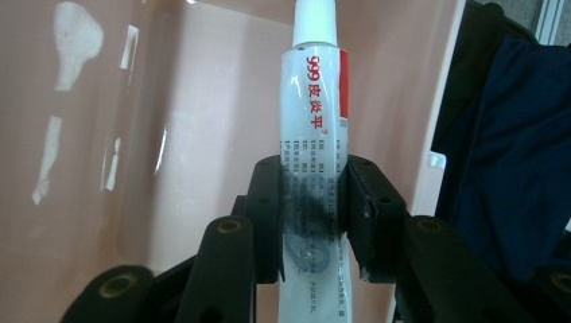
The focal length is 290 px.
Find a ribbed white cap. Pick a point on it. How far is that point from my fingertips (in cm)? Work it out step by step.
Where the fingertips would meet: at (310, 181), depth ≈ 11.4 cm
Ribbed white cap: at (314, 26), depth ≈ 9.7 cm
Ahead = object depth − fingertip depth = 9.7 − 11.4 = -1.7 cm
Right of the fingertips ≈ 0.0 cm
Down from the fingertips ≈ -5.3 cm
Distance = √(ahead² + right² + down²) = √((-1.7)² + 0.0² + (-5.3)²) = 5.6 cm
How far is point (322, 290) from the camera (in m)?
0.09
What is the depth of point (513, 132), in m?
0.29
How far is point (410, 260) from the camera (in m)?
0.07
